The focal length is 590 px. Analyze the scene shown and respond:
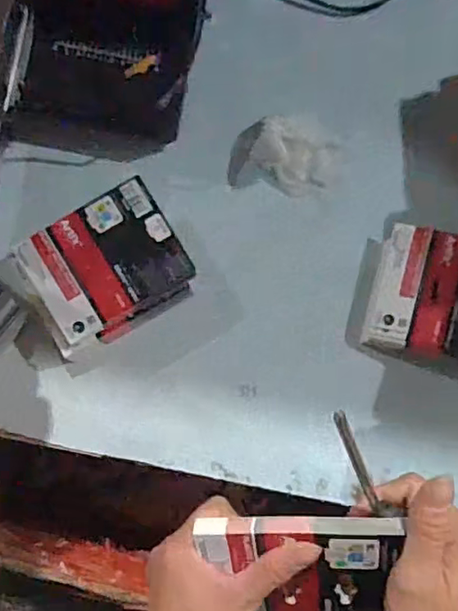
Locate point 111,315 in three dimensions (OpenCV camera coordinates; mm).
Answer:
(-103, 9, 506)

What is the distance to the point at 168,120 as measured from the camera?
570 millimetres

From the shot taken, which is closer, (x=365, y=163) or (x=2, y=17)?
(x=2, y=17)

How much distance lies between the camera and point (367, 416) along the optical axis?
0.56 m

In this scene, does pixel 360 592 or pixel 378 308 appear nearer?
pixel 360 592

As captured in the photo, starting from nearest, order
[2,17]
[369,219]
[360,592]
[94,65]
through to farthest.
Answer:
[360,592]
[2,17]
[94,65]
[369,219]

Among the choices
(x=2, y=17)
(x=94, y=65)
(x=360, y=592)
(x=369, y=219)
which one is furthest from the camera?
(x=369, y=219)

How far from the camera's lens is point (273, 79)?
643mm

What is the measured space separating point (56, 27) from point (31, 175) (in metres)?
0.12

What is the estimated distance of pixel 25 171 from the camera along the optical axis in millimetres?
520

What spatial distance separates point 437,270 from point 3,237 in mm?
391

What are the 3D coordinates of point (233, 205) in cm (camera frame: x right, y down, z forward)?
(0.3, -9.1, 56.9)

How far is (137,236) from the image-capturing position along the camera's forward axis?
51.7 cm

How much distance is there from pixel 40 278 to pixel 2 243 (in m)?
0.06

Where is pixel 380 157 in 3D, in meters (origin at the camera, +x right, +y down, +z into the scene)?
(0.144, -0.139, 0.604)

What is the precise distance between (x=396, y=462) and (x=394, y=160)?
0.952 feet

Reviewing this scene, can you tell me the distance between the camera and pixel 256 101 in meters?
0.63

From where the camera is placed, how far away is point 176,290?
0.53 metres

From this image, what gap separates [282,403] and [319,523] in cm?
25.1

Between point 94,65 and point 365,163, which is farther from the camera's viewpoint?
point 365,163

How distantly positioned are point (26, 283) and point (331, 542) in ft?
1.12

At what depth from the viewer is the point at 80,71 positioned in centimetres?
52.1

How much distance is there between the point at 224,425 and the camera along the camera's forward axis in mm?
545
